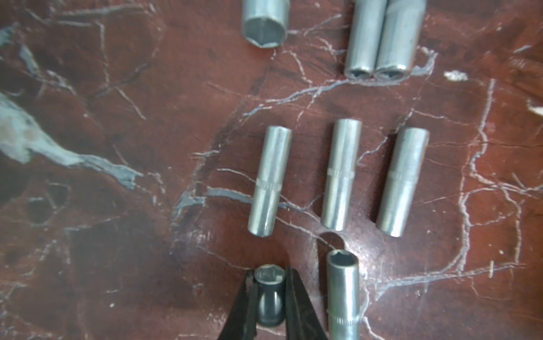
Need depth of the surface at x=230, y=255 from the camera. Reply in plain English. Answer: The surface at x=230, y=255 sits 0.096 m from the camera.
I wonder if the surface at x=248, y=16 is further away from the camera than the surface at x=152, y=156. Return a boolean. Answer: False
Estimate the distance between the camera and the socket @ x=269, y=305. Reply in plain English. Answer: Measured from the camera, the socket @ x=269, y=305 is 0.083 m away.
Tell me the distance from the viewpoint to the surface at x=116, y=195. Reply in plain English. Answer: The distance from the camera to the surface at x=116, y=195 comes out to 0.090 m.
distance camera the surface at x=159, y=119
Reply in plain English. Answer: The camera is separated from the surface at x=159, y=119 by 0.086 m.
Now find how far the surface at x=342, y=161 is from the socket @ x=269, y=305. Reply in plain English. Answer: In the real scene, the socket @ x=269, y=305 and the surface at x=342, y=161 are separated by 0.067 m, point to point.
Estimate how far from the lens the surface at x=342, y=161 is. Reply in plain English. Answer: As far as I can tell, the surface at x=342, y=161 is 0.083 m from the camera.
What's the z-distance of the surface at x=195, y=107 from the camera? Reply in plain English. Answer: Along the camera's viewing axis, the surface at x=195, y=107 is 0.086 m out.
